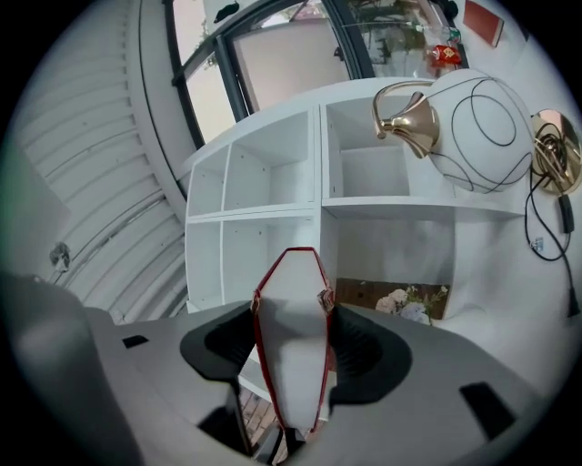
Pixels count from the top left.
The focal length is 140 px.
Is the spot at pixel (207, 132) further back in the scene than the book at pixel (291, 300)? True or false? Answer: true
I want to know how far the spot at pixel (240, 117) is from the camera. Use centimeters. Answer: Around 84.8 centimeters.
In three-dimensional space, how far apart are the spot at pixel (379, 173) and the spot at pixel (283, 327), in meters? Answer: It comes to 0.610 meters.
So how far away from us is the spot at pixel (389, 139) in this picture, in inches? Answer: Maybe 15.0 inches.
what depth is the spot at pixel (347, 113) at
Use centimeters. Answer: Close to 30.6 centimeters.
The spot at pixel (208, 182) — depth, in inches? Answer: It's roughly 26.5 inches from the lens.
